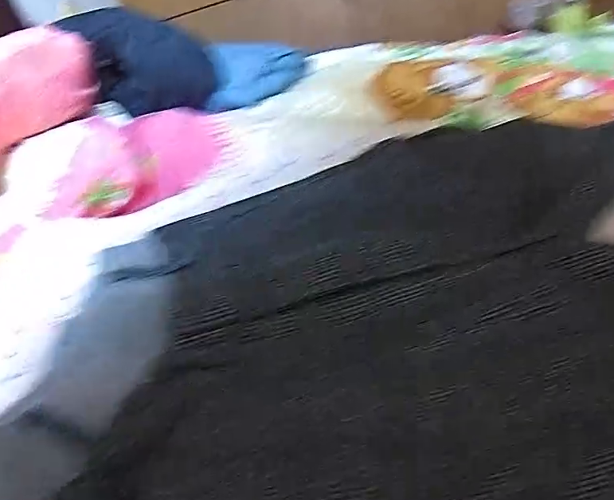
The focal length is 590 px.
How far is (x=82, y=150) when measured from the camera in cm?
72.0

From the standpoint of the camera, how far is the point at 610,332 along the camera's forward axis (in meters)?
0.215

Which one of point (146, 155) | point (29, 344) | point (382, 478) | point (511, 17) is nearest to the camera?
point (382, 478)

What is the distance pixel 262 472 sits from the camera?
0.613 ft

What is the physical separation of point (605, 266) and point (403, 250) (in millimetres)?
101

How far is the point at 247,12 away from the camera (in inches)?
86.78

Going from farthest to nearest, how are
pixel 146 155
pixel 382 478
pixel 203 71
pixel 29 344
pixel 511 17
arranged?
pixel 511 17, pixel 203 71, pixel 146 155, pixel 29 344, pixel 382 478

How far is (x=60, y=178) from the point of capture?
0.669 metres

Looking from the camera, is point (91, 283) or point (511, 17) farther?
point (511, 17)

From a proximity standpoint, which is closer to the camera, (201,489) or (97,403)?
(201,489)

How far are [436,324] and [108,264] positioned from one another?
24.5cm

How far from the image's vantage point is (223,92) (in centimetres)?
89.4

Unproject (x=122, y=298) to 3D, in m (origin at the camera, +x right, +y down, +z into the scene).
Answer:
(-0.107, 0.024, 0.332)

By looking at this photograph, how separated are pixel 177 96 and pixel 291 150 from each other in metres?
0.365

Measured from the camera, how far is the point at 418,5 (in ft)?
7.039

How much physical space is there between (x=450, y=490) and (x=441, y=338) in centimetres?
7.8

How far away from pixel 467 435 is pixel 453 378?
1.15 inches

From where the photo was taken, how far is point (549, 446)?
17.3 cm

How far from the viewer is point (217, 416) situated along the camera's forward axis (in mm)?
215

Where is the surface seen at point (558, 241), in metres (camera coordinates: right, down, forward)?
(0.125, -0.008, 0.282)

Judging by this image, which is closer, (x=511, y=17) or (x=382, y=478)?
(x=382, y=478)

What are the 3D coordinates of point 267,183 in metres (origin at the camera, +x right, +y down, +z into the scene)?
(-0.033, -0.056, 0.498)

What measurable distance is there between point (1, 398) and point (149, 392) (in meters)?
0.101
